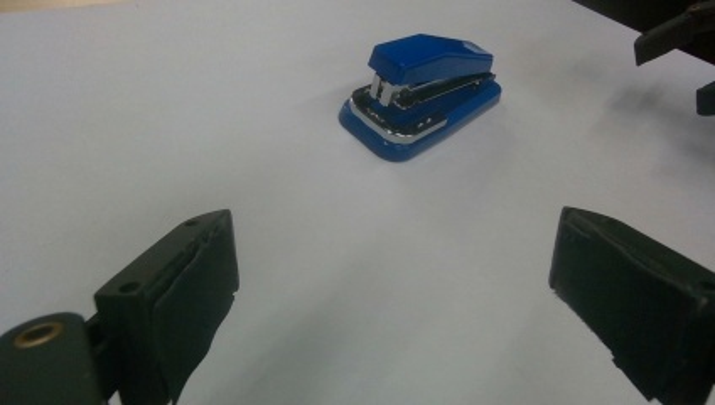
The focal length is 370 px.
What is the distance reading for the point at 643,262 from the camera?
6.7cm

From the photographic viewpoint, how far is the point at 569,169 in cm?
25.2

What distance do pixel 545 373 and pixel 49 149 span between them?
259mm

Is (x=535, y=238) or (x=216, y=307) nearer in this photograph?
(x=216, y=307)

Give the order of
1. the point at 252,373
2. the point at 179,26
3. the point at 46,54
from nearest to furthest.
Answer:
1. the point at 252,373
2. the point at 46,54
3. the point at 179,26

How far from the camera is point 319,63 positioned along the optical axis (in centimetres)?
27.8

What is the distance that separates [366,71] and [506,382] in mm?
227

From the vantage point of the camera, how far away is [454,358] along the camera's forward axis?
0.154 meters

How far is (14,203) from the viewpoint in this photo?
16.2 centimetres

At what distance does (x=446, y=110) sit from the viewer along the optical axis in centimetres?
24.3

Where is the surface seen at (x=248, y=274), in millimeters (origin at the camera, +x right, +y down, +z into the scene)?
(-48, 31, 161)

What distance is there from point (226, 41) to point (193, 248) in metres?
0.248

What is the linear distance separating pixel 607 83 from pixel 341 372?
0.369 m

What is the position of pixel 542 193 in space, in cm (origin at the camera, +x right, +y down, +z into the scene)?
(11.6, -0.6, 23.0)

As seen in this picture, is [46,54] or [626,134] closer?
[46,54]

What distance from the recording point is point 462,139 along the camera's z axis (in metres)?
0.250

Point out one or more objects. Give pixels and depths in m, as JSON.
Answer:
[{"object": "blue stapler", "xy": [417, 93], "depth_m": 0.228}]

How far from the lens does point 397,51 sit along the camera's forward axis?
204mm
